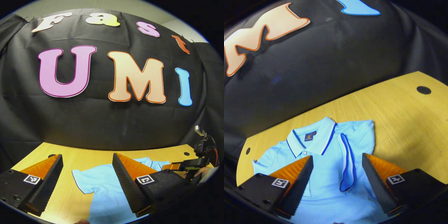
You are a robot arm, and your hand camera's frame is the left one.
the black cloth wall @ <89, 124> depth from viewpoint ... 472mm
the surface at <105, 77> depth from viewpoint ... 434mm
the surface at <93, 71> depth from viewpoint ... 419mm
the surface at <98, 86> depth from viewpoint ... 436mm
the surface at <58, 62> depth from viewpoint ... 380mm
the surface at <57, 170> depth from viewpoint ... 90mm
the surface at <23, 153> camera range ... 404mm
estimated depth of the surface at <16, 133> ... 383mm
